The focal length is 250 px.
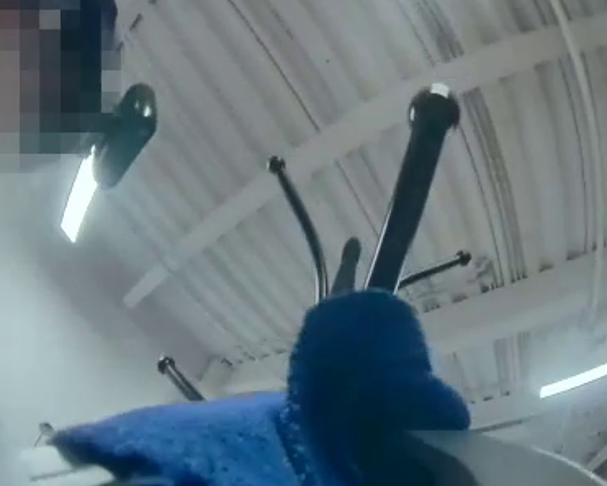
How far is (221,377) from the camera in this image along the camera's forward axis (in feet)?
10.245

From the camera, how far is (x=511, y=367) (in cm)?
194.4

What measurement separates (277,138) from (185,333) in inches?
110.35

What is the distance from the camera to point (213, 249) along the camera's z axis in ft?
7.183

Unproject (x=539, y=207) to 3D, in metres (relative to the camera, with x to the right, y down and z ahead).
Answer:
(1.578, -0.308, 1.253)

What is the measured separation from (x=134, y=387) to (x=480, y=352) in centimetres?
384.9

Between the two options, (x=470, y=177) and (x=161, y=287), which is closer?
(x=470, y=177)

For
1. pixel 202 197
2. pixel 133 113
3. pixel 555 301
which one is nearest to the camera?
pixel 133 113

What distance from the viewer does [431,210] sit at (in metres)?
1.522

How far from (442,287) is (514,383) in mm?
1990

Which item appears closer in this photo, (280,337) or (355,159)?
(355,159)

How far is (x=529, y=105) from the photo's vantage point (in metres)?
1.025

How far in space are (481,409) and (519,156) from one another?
3.181 m

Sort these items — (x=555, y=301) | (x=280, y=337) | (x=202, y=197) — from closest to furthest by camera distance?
(x=555, y=301)
(x=202, y=197)
(x=280, y=337)

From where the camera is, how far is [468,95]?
3.726ft

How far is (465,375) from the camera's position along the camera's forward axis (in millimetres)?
2179

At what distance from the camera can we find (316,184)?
5.443 ft

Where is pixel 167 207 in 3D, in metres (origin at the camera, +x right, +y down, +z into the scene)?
(-1.197, -0.337, 2.106)

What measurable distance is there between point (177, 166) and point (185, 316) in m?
1.883

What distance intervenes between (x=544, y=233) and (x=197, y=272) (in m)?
3.022

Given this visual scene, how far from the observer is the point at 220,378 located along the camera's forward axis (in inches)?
121.92

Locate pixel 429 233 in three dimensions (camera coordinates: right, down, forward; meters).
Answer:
(0.875, -0.087, 1.600)
